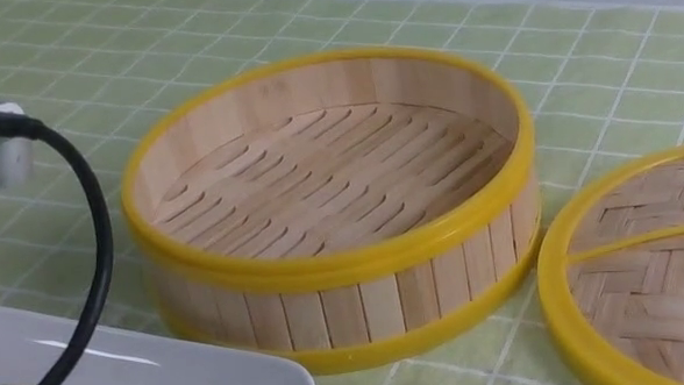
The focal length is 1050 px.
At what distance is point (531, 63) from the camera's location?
74.7cm

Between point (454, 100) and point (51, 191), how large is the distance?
277 millimetres

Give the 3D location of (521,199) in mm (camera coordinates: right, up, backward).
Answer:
(91, -4, -530)

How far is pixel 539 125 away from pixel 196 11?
38.0cm

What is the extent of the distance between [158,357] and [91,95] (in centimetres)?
35.1

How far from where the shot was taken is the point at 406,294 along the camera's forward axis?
49.9 cm

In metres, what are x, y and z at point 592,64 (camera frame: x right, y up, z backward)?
(0.175, 0.090, -0.729)

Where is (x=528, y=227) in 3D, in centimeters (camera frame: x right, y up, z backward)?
(9.8, -1.8, -54.6)

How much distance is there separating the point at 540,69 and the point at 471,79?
145mm

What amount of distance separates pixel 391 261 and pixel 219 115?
0.189m

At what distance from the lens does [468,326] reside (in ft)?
1.721

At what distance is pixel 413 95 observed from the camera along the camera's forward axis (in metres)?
0.643

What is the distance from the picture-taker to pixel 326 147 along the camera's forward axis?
63.1 centimetres

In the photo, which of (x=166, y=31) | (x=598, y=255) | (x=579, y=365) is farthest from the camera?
(x=166, y=31)

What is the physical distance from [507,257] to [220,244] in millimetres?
146

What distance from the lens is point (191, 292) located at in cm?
51.3

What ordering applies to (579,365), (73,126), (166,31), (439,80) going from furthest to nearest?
(166,31)
(73,126)
(439,80)
(579,365)

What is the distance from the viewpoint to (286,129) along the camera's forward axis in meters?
0.651

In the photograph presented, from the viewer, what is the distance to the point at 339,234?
53.3 cm

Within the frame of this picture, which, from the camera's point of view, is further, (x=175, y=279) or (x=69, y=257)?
(x=69, y=257)

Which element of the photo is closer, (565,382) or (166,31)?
(565,382)

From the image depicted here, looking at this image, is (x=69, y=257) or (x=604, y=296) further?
(x=69, y=257)

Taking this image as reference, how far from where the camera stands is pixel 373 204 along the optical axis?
56.0 cm
